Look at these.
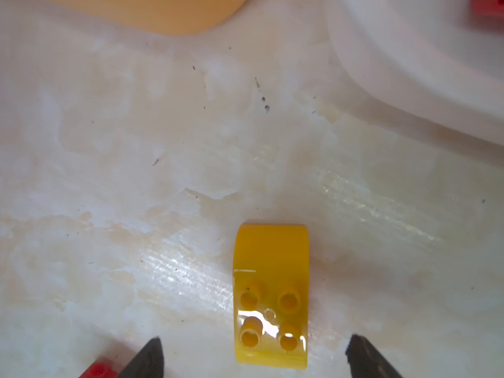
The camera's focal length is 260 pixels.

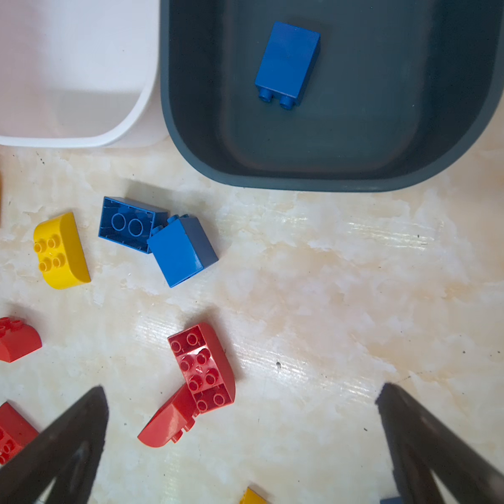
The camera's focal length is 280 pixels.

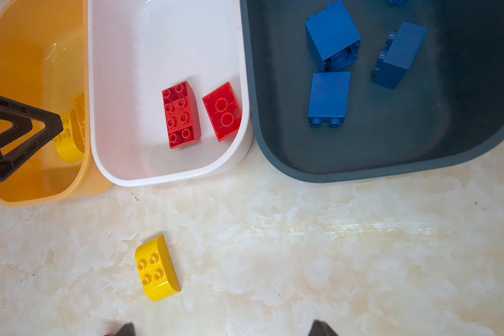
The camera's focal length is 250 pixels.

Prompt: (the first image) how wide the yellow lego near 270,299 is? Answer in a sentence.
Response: I'd say 3.1 cm.

